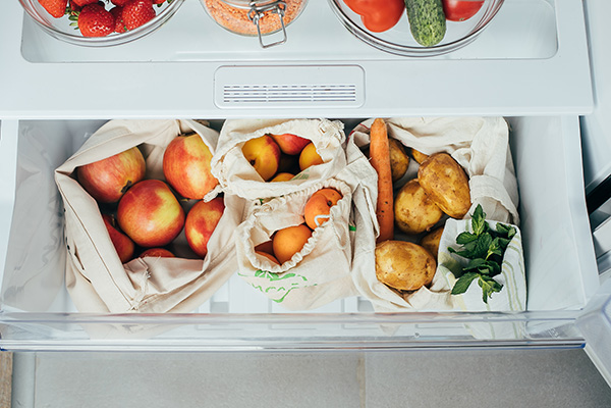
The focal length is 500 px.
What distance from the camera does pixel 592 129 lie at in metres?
0.61

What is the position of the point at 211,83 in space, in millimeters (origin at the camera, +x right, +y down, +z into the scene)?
(-103, -132, 546)

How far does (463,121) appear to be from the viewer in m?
0.76

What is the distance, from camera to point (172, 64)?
1.80 ft

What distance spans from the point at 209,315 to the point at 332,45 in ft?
1.19

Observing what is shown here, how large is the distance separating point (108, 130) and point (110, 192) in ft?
0.32

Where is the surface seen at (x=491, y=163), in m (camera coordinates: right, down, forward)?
(0.27, -0.06, 0.73)

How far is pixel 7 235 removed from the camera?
2.15 feet

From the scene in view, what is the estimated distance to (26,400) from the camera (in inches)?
38.8

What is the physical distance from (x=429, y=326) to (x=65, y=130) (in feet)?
2.04

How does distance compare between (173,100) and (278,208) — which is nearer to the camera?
(173,100)

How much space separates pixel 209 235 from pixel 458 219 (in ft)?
1.26

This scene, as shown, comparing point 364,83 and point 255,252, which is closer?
point 364,83

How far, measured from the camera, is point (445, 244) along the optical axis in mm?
727

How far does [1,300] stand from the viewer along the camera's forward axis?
65 centimetres

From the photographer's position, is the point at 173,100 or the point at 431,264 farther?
the point at 431,264

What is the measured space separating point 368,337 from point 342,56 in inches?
13.7

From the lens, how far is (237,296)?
79cm

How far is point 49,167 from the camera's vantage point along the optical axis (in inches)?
29.4

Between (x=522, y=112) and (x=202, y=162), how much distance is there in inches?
18.0

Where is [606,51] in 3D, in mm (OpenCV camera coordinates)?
(332, -168, 551)
